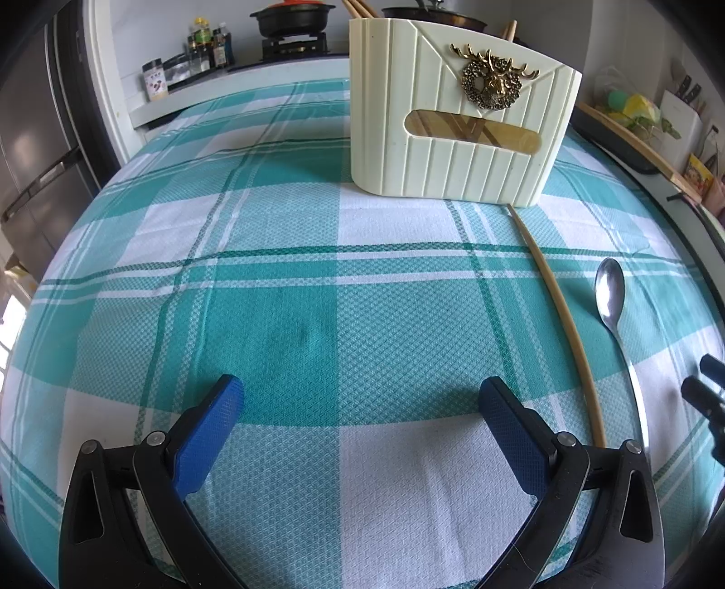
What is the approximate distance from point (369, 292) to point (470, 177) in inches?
4.46

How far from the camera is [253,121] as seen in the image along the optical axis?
310mm

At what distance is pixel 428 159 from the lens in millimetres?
162

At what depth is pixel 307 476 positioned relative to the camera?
0.089 m

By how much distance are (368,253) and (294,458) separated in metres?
0.111

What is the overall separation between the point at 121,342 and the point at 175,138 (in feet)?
1.223

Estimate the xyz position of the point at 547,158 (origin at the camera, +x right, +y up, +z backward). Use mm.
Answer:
(135, 102, -150)

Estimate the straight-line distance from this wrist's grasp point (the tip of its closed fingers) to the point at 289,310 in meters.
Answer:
0.045

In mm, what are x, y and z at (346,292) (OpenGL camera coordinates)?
(-7, 4, -140)

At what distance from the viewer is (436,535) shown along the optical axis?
0.074 m

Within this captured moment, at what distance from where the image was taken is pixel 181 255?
157 mm

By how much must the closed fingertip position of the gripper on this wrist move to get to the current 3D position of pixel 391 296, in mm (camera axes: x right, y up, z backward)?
(16, 37, -8)

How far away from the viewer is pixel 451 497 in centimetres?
8.3

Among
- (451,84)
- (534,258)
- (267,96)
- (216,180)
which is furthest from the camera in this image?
(267,96)

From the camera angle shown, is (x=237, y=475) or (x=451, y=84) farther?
(x=451, y=84)

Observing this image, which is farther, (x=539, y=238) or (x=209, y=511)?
(x=539, y=238)

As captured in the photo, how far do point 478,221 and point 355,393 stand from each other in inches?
5.54

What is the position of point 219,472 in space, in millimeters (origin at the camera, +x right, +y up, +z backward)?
(-57, -70, -87)

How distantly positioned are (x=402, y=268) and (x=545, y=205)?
0.162m

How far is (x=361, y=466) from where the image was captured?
0.092m

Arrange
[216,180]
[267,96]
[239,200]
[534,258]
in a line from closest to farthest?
[534,258] < [239,200] < [216,180] < [267,96]

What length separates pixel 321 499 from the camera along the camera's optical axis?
0.084 m

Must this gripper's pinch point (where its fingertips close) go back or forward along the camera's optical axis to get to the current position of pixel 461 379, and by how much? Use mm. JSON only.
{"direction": "back", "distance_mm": 18}

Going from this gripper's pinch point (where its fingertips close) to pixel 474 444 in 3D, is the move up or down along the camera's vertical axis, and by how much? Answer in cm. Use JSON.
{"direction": "down", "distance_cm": 2.3}

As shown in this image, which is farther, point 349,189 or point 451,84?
point 349,189

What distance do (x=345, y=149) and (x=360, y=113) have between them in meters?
0.096

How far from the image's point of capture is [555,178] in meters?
0.232
